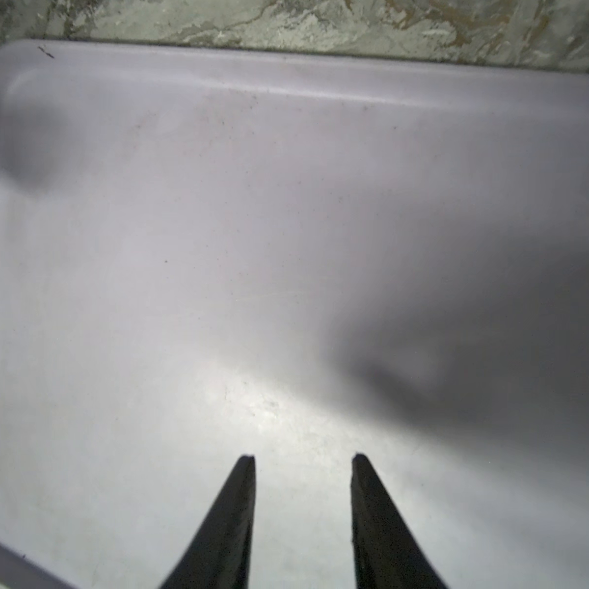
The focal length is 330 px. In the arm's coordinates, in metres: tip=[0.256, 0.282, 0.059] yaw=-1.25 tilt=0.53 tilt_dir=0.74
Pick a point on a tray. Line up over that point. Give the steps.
Tray: pixel (297, 260)
Going straight down, the gripper lands at: (333, 417)
Error right in the picture ≈ -0.016 m
Error up in the picture ≈ 0.063 m
Picture right, in the arm's axes = (cos(yaw), sin(yaw)) = (cos(-1.25), sin(-1.25)) = (0.315, -0.949)
Picture up, in the arm's axes = (-sin(yaw), cos(yaw)) = (0.949, 0.315)
Move = error right * picture right + error up * picture up = -0.016 * (0.315, -0.949) + 0.063 * (0.949, 0.315) = (0.055, 0.035) m
New position = tip + move = (0.256, 0.282) + (0.055, 0.035) = (0.311, 0.317) m
Length of the move = sqrt(0.055^2 + 0.035^2) = 0.065 m
Lined up before moving (within 0.02 m)? 0.065 >= 0.02, so no
